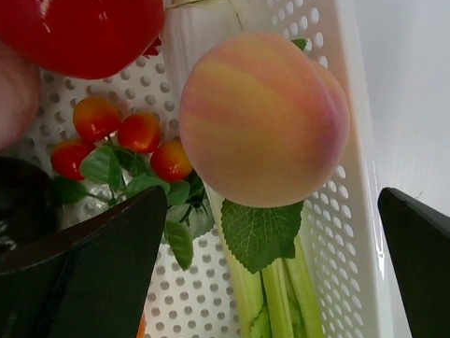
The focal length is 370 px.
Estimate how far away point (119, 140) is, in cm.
20.9
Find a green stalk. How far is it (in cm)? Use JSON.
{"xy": [300, 276], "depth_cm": 24.3}
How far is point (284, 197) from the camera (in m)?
0.145
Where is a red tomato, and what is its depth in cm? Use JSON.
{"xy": [67, 155], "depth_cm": 20.1}
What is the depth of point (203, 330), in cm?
26.4
